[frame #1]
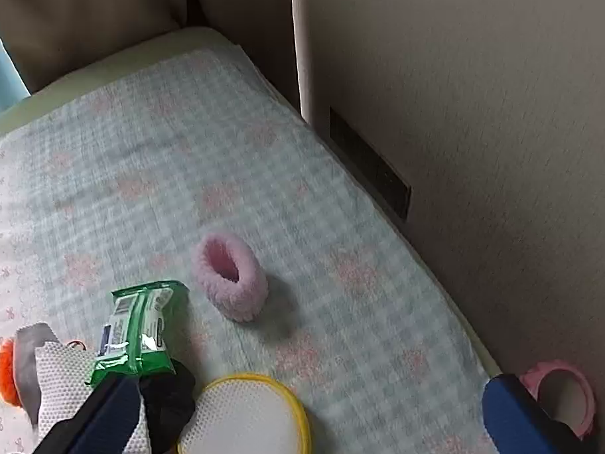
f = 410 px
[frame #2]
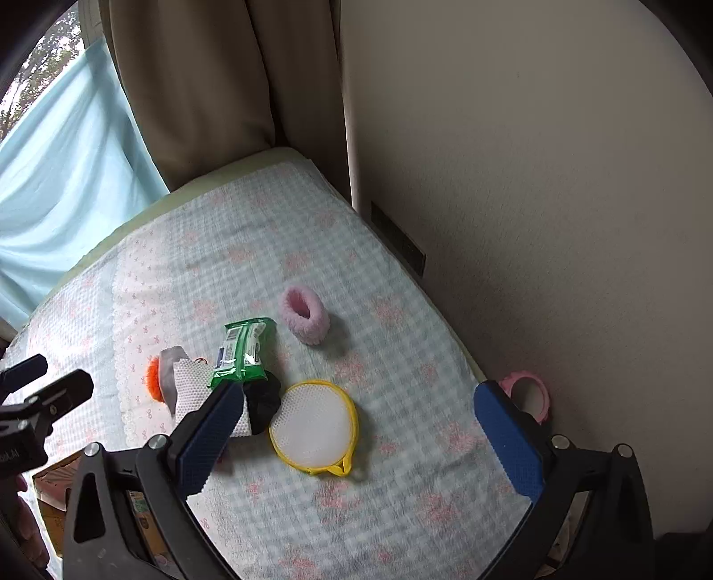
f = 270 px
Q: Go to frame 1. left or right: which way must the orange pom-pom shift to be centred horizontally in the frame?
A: right
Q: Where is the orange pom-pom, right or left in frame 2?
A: left
